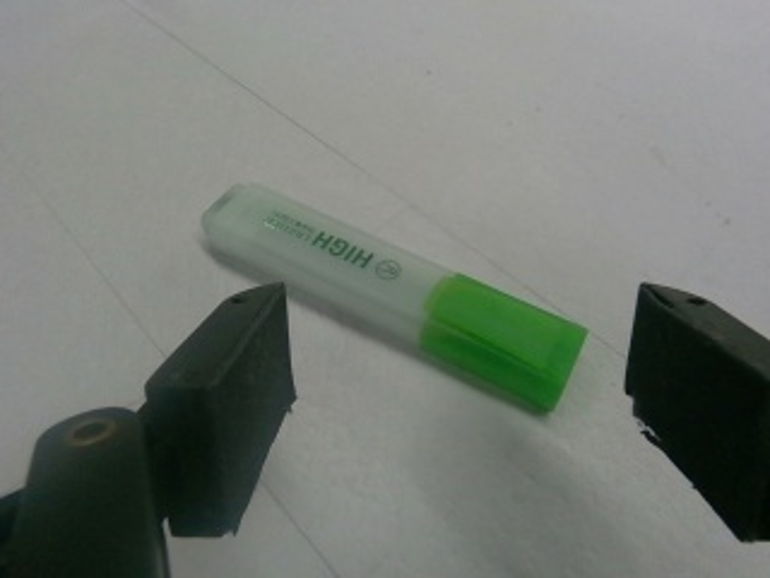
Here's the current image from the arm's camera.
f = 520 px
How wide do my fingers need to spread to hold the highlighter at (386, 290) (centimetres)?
2.5 centimetres
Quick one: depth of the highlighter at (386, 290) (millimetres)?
146 millimetres
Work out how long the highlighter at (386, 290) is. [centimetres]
11.8 centimetres
